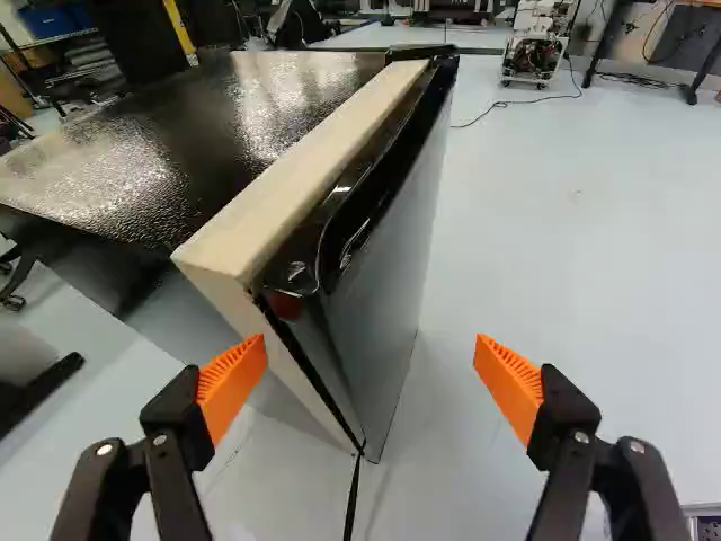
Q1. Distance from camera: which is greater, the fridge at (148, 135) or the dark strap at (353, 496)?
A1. The more distant is the dark strap.

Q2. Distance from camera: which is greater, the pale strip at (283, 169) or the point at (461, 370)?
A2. The more distant is the point at (461, 370).

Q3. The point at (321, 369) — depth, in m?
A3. Somewhere near 0.217 m.

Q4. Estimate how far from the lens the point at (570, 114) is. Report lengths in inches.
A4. Around 83.5 in.

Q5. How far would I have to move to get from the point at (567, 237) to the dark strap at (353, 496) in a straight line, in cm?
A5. ~136.2 cm

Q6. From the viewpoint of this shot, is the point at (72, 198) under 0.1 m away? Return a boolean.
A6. false

